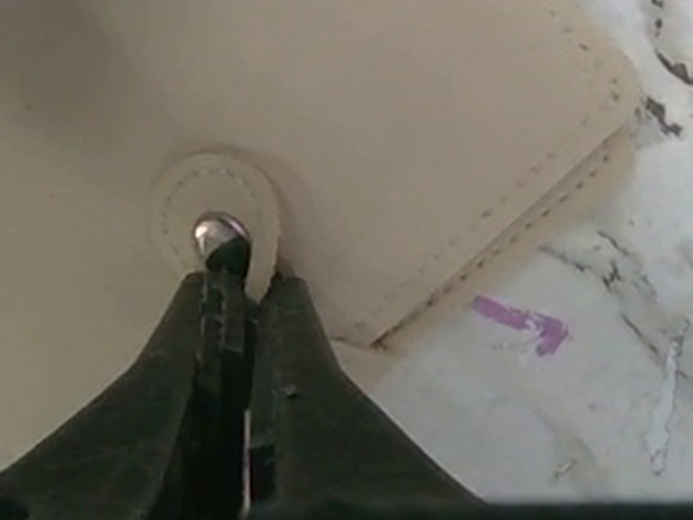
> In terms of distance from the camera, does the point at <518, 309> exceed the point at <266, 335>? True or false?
True.
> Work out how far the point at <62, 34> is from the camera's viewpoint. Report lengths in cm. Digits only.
15
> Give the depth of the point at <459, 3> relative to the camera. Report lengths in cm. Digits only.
15
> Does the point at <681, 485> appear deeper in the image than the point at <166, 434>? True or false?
True.
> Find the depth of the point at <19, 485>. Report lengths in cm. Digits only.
8
